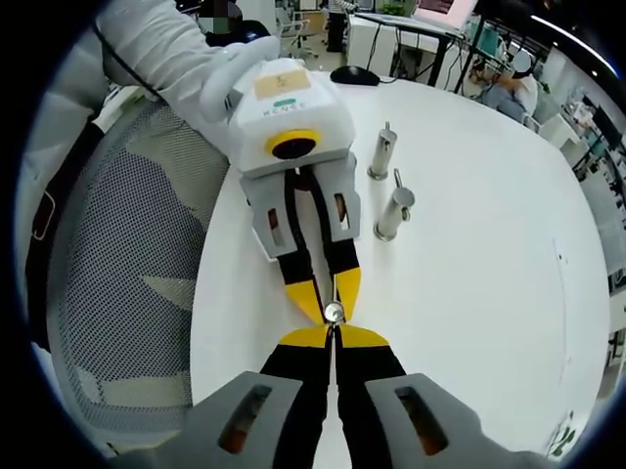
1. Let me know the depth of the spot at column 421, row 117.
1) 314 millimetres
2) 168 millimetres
1)
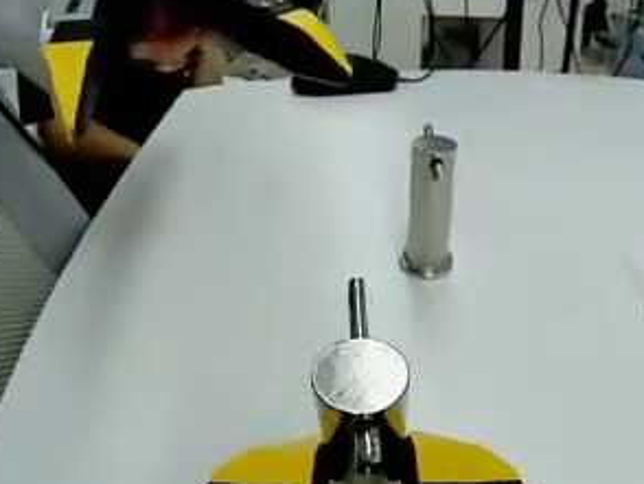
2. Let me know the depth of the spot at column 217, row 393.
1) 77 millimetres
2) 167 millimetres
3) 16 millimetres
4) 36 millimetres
2)
